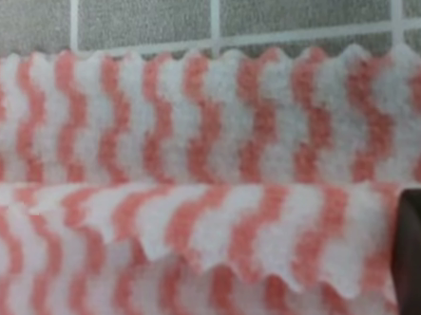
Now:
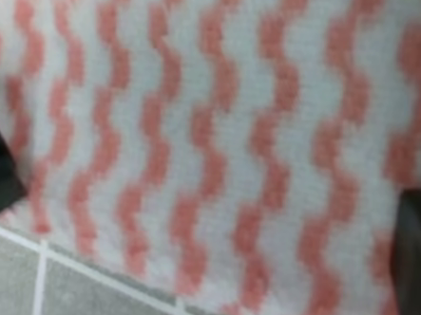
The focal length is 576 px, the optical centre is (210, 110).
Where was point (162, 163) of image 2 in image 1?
[40, 300]
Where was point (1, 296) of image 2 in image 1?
out of view
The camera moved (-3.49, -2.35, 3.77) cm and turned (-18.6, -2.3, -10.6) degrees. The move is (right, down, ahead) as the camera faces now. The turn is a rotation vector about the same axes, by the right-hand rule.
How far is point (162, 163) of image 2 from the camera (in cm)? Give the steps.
Same point in image 1: (40, 300)
Lens distortion: small
Without the rotation = (40, 300) rotated by (18.6, 2.3, 10.6) degrees = (58, 76)
Parallax in x = 58 - 162 = -104 px
Pixels from centre = 58 - 210 = -152 px
Depth = (focal length * move right - pixels from centre * move ahead) / parallax = (576 * (-3.49) - (-152) * 3.77) / (-104) = (-2010.24 - (-573.04)) / (-104) = -1437.2 / (-104) = 13.8 cm
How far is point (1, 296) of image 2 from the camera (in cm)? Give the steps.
Same point in image 1: out of view, so can't triangulate
Estimated depth: about 18.9 cm
